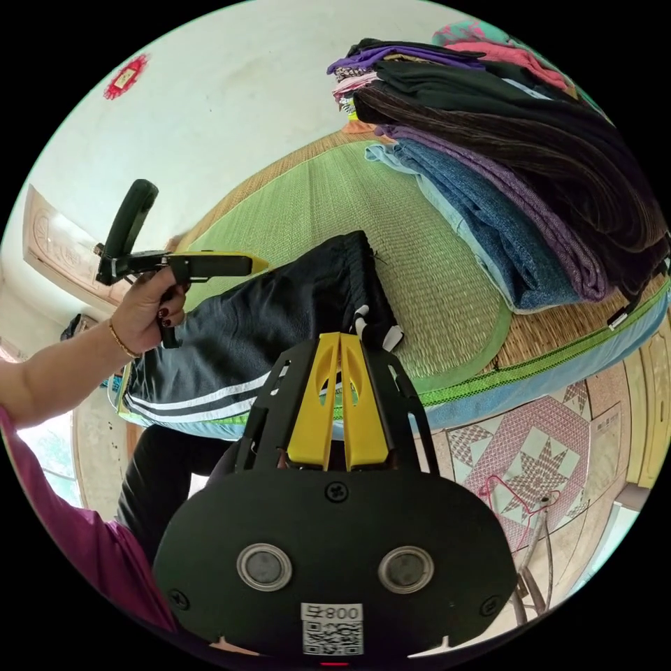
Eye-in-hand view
Could you estimate how far point (392, 182) is from the camera in cm? Roughly is fine. Tell me briefly. Close to 28 centimeters.
How far away does point (237, 296) sit from the point where this was shot in cm? Roughly is fine. Answer in a sentence. It's roughly 29 centimeters from the lens.
Less than 50 centimeters from the camera: is that where point (266, 282) is? True or false? True
How far are point (392, 182) and point (358, 241) from each other in cm? Roughly is fine. Tell me briefly. Looks like 19 centimeters.
How much distance lies between point (266, 282) and point (192, 210), point to point in cm? Roughly is fine. Tell me briefly. Estimated: 101 centimeters.
Is it point (285, 415) or point (509, 271) that's farther from the camera? Answer in a sentence. Point (509, 271) sits farther back.
